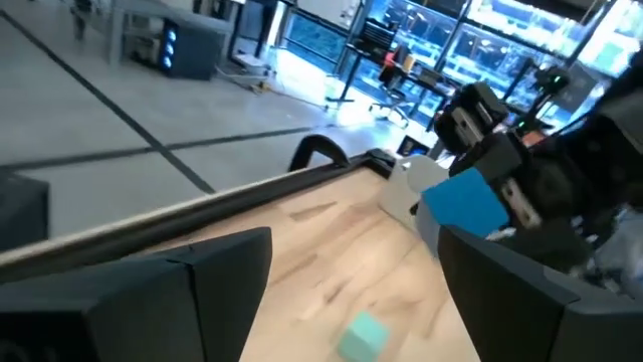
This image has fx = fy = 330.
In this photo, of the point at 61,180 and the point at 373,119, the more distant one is the point at 373,119.
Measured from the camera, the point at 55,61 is 7.8ft away.
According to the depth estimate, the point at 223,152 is 7.2ft from the camera.
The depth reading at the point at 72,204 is 4.3ft.
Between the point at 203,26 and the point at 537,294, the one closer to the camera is the point at 537,294.
